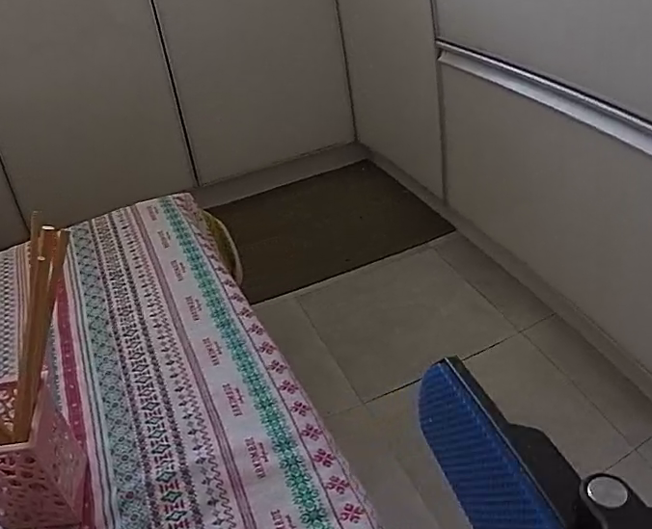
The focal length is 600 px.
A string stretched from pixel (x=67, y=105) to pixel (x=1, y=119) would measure 142 millimeters.
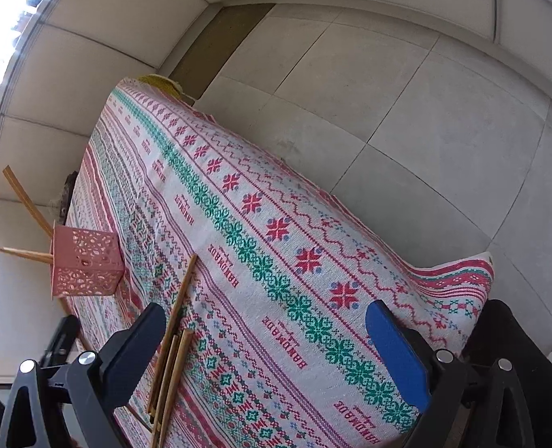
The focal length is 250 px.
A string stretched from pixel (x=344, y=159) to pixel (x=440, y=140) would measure 196 millimeters.
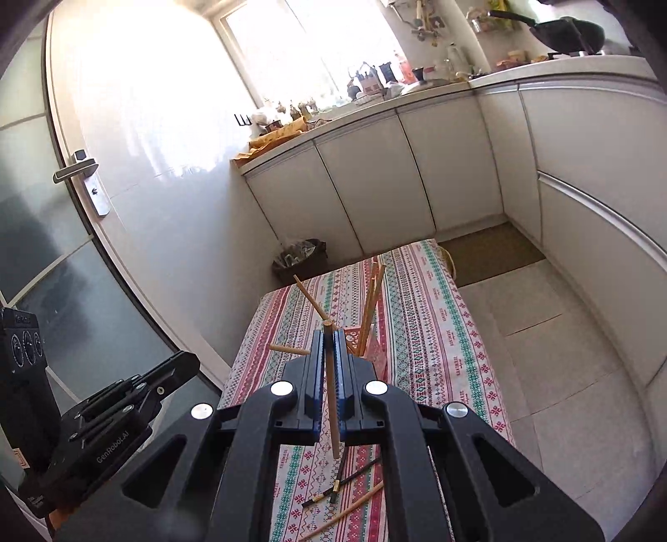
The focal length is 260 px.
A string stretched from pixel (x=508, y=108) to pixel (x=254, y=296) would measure 1249 millimeters.
